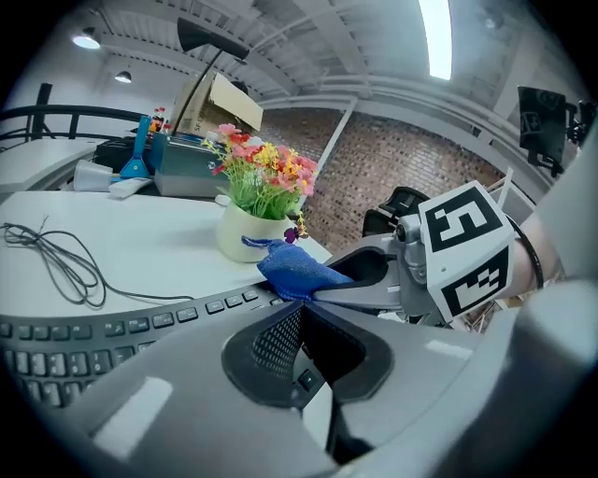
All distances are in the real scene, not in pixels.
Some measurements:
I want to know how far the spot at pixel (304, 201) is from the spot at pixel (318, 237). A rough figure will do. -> About 67 centimetres, straight-line.
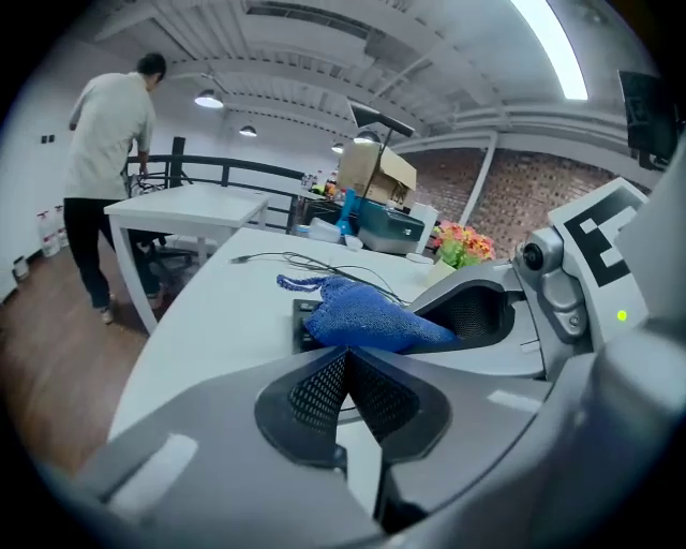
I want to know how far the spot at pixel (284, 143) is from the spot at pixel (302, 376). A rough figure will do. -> About 534 centimetres, straight-line.
